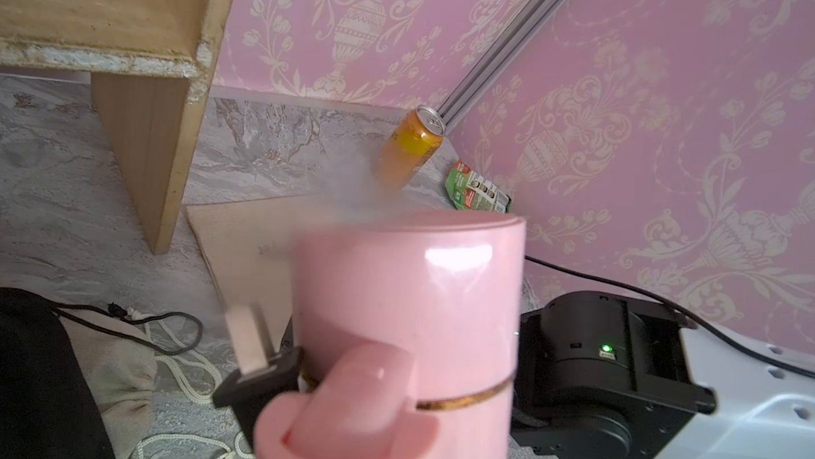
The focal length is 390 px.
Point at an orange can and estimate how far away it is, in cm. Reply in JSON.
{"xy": [415, 139], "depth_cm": 54.8}
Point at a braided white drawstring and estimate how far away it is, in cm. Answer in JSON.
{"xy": [163, 359], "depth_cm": 34.7}
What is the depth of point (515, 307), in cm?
9.5
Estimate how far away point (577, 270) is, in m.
0.724
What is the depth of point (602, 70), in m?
0.643
